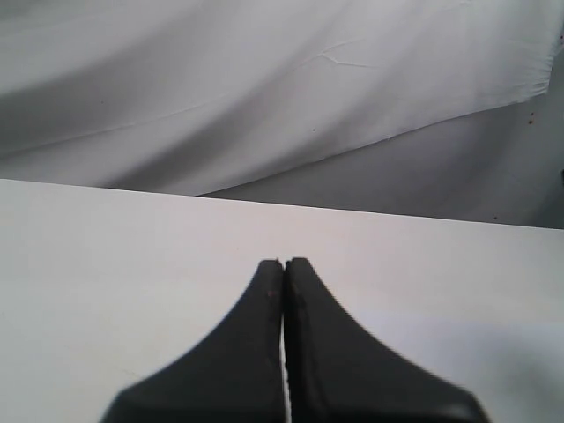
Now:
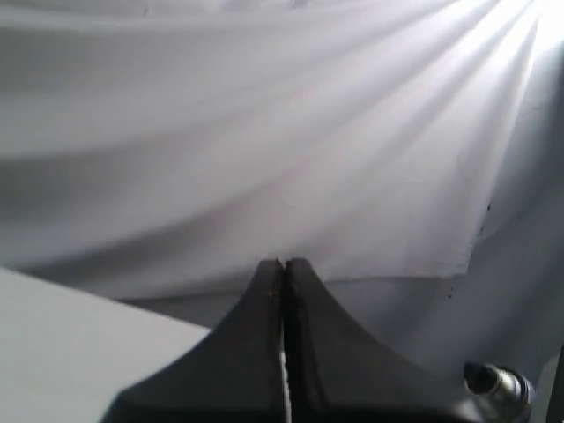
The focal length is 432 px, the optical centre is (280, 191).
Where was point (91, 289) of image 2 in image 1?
[168, 192]
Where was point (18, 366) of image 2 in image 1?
[118, 262]
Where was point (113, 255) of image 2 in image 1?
[177, 156]
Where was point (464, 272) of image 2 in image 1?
[545, 91]
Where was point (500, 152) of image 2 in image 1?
out of view
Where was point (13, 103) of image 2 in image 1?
[35, 28]
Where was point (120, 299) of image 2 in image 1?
[196, 195]
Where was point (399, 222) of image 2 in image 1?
[463, 53]
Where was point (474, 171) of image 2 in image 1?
out of view
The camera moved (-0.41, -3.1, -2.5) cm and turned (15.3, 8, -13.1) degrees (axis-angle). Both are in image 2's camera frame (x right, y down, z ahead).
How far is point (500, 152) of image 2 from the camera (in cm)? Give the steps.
Match in image 1: out of view, so can't triangulate
Depth ≈ 109.3 cm
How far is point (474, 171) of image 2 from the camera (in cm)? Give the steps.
Match in image 1: out of view, so can't triangulate
Depth ≈ 109.2 cm
